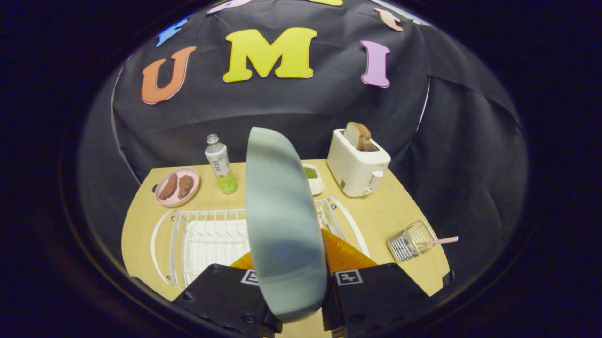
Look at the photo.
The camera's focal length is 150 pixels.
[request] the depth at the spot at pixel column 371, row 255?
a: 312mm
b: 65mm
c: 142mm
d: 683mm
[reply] a
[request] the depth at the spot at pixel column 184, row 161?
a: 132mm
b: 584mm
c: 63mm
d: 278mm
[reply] b
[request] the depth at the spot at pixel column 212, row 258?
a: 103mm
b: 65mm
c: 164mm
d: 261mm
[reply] d
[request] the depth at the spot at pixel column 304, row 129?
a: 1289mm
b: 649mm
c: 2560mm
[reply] b
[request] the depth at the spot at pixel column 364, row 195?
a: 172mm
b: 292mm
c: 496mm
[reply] c
